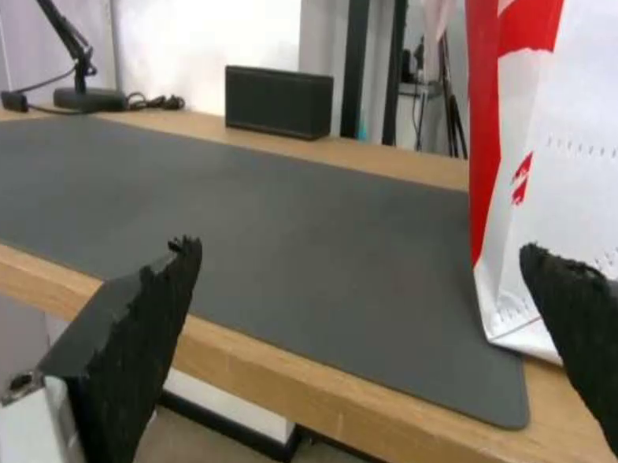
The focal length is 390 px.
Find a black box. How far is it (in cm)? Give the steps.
Position in the image: (285, 103)
Edge pixels: (225, 97), (331, 109)
Apparent span = √((331 − 225)² + (109 − 97)²) = 107 px
True span ≈ 22.4 cm
Distance = focal length × true span ÷ apparent span = 390 × 22.4 ÷ 107 = 81.6 cm
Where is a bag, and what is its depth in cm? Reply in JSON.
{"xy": [586, 56], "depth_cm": 20.1}
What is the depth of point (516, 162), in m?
0.229
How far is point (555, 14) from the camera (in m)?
0.206
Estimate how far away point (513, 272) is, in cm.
24.0
